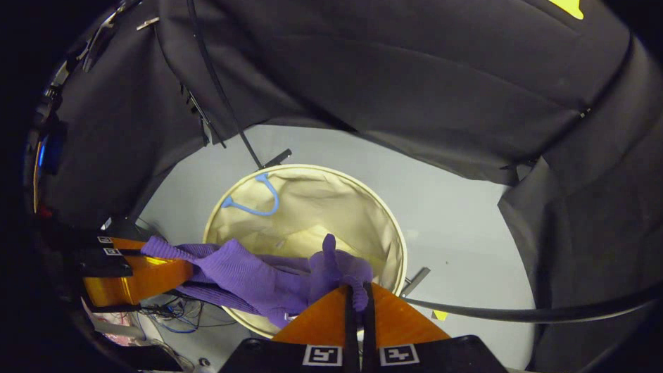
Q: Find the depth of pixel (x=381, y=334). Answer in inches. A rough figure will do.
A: The depth at pixel (x=381, y=334) is 3 in.
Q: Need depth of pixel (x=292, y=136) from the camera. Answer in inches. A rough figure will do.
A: Relative to the camera, pixel (x=292, y=136) sits at a depth of 42 in.
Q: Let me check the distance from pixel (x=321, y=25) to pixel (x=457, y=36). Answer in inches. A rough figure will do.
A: As the crow flies, pixel (x=321, y=25) to pixel (x=457, y=36) is 17 in.
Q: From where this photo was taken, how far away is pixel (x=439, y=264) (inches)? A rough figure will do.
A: Pixel (x=439, y=264) lies at roughly 32 in from the camera.
